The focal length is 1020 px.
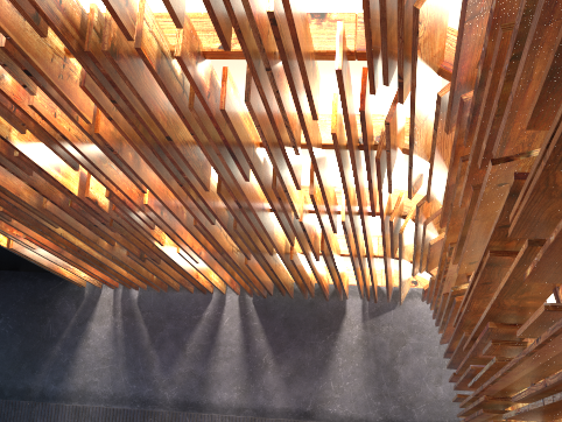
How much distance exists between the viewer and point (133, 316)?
1059 centimetres

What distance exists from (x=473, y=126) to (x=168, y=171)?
2.27 m

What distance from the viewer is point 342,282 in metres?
9.20

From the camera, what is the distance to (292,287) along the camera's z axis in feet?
33.5

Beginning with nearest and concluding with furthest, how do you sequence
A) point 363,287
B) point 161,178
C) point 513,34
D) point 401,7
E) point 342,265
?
1. point 513,34
2. point 401,7
3. point 161,178
4. point 342,265
5. point 363,287

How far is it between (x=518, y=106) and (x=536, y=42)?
499mm

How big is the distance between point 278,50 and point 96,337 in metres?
6.93

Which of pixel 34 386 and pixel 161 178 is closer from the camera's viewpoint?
pixel 161 178

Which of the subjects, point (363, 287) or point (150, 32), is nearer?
point (150, 32)

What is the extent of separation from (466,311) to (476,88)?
267 centimetres

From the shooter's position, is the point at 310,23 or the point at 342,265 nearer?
the point at 310,23

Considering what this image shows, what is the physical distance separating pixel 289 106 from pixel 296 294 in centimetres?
591

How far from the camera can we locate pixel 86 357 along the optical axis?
1054 cm

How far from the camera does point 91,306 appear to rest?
1066 cm

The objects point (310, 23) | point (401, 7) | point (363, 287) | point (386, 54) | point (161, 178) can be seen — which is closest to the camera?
point (401, 7)

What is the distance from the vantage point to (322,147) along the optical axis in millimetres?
5660

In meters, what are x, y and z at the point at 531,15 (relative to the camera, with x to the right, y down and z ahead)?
(0.62, -0.49, 2.56)

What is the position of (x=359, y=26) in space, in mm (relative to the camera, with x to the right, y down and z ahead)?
(331, -779, 4284)

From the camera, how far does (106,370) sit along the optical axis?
10.5m

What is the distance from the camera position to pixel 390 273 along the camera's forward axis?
897cm

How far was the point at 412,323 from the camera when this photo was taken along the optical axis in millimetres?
10268

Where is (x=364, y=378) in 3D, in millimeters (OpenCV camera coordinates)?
(808, 1626, 10207)

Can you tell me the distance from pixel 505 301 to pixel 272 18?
169 centimetres
